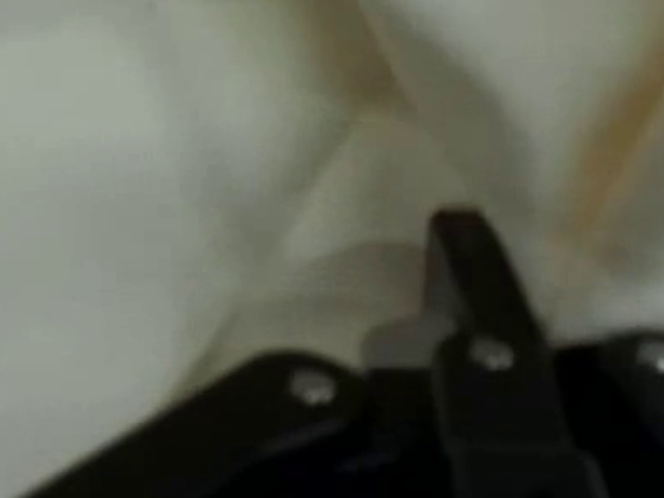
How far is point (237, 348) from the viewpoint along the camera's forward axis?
7.25 inches

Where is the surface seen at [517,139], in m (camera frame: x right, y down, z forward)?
(0.022, -0.013, 0.147)

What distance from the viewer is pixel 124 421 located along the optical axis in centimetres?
18.5

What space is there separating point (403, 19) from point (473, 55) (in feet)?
0.033

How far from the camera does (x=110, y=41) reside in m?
0.182

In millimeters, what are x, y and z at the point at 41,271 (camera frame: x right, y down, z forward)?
(-42, 3, 182)

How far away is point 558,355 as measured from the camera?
0.140m

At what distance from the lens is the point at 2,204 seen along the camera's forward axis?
0.181 metres

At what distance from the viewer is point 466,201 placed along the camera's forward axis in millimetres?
175

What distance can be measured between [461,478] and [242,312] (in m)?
0.088

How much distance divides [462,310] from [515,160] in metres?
0.020

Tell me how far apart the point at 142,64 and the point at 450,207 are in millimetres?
51

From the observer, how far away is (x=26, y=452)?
0.602 feet

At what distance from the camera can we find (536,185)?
0.147m

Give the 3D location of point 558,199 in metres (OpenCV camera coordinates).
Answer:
(0.026, -0.006, 0.146)

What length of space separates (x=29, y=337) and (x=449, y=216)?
0.064 metres

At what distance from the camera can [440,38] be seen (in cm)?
14.9
